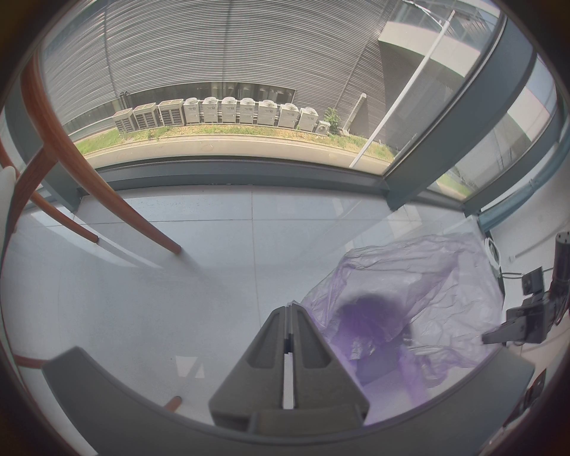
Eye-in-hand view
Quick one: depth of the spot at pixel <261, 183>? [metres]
Depth: 0.517 metres.
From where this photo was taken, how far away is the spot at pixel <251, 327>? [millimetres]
About 340 millimetres from the camera.
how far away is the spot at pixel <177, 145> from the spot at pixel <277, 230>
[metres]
About 0.469 metres apart.
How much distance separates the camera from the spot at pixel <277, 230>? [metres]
Roughly 0.469 metres from the viewpoint.
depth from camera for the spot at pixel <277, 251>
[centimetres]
It's roughly 44.1 centimetres from the lens.
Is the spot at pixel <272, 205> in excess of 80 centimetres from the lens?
no
